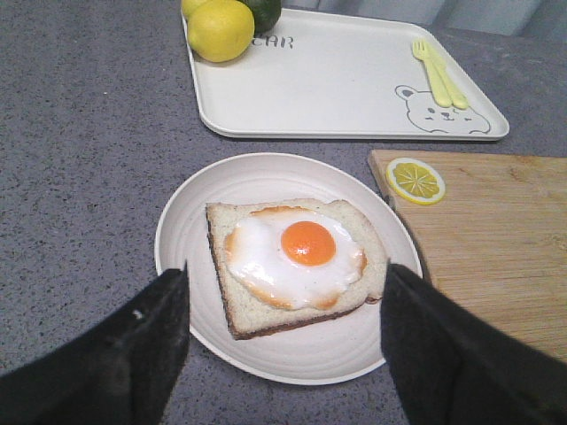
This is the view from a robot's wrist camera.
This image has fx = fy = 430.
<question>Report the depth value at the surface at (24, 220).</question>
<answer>31.6 centimeters</answer>
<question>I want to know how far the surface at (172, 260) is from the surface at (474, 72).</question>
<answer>54.9 centimeters</answer>
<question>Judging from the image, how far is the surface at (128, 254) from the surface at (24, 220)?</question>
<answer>7.9 centimeters</answer>
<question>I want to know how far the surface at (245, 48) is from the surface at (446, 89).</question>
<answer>27.2 centimeters</answer>
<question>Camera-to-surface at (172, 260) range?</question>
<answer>30.8 centimeters</answer>
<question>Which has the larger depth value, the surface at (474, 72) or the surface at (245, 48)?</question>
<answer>the surface at (474, 72)</answer>
